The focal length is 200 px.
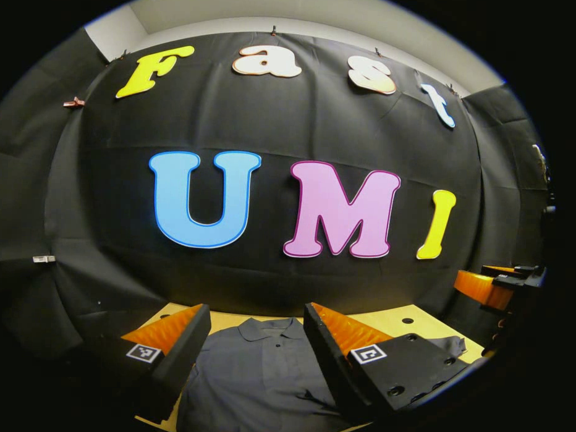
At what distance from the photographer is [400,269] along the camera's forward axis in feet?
1.983

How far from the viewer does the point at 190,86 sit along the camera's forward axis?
0.482 meters

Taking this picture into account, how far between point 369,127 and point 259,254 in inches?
22.61

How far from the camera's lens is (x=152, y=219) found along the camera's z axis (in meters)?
0.499

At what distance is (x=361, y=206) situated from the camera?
0.555 meters

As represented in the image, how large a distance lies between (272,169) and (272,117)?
18.6 centimetres

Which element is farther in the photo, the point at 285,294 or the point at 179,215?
the point at 285,294

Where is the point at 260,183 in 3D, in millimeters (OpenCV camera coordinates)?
(-74, -102, 529)

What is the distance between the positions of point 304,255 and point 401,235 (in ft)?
1.090

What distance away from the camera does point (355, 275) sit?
61.1 cm

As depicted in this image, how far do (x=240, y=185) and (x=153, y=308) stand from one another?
2.144ft

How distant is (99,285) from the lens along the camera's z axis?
43.0cm

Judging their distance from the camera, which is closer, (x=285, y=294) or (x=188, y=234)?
(x=188, y=234)

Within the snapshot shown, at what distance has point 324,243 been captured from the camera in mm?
575

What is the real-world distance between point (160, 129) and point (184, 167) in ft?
0.605

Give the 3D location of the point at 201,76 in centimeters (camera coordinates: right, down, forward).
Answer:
(-27.9, -57.5, 48.6)

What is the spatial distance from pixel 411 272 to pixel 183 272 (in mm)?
818

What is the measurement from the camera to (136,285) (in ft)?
1.781

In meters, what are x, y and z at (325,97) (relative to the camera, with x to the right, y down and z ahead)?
(0.137, -0.432, 0.526)

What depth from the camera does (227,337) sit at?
45.9cm
